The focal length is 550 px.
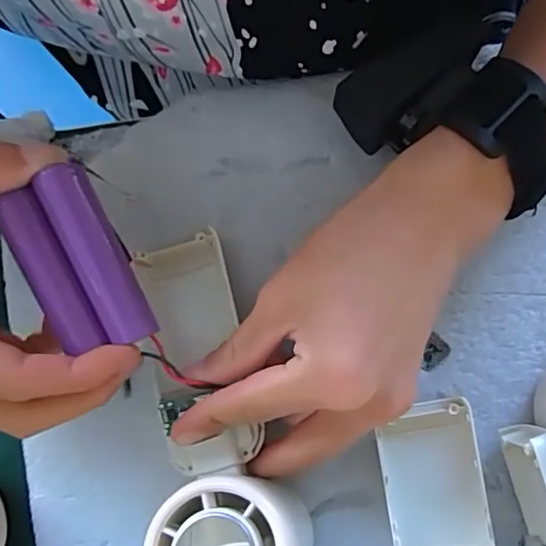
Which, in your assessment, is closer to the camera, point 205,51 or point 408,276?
point 408,276

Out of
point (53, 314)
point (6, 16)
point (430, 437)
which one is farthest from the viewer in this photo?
point (6, 16)

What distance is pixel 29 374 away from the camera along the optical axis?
0.638ft

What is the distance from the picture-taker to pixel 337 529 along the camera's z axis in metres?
0.242

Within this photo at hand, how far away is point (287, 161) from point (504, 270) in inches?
4.63

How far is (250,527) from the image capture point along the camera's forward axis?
193 millimetres

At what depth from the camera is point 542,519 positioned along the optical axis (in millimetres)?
216

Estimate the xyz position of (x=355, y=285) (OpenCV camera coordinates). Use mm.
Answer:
(30, 5, 188)

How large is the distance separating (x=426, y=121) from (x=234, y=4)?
3.73 inches

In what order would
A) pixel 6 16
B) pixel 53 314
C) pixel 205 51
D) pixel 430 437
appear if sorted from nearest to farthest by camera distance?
pixel 53 314
pixel 430 437
pixel 205 51
pixel 6 16

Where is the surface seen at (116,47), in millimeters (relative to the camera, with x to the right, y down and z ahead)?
(-66, -96, 271)

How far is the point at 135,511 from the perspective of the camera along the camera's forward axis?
25.1 cm

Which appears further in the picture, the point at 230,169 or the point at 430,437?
the point at 230,169

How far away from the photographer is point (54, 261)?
0.703 ft

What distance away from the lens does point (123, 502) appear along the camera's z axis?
9.97 inches

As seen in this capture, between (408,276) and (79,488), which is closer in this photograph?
(408,276)

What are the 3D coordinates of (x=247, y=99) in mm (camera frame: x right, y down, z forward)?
(-10, -82, 288)

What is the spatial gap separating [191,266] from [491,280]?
144 millimetres

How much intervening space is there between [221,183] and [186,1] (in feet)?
0.245

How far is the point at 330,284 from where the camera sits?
0.633 ft

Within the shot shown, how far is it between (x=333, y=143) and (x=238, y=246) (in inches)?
2.70

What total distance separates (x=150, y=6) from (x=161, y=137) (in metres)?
0.058

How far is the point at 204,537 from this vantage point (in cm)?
19.5
